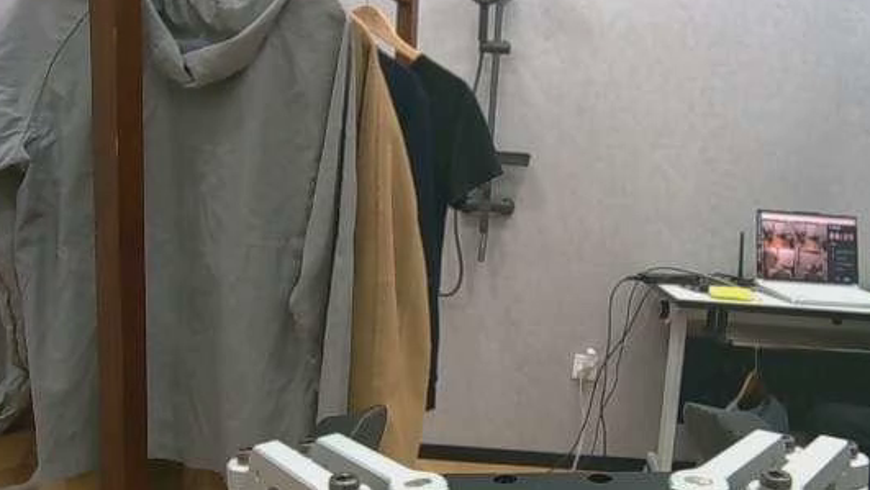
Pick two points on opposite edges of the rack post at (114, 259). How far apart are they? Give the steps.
True size ≈ 5.2 cm
Edges: (97, 260), (143, 259)
Size in the image = sqrt((143 - 97)^2 + (260 - 259)^2) = 46 px
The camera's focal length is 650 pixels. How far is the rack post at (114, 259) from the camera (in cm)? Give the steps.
Distance = focal length * true size / size in the image = 650 * 5.2 / 46 = 73.5 cm
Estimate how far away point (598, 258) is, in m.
2.315
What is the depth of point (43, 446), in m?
0.809
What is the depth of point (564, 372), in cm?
236.6
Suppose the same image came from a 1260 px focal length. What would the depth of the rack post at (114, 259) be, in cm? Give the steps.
Distance = focal length * true size / size in the image = 1260 * 5.2 / 46 = 142.4 cm
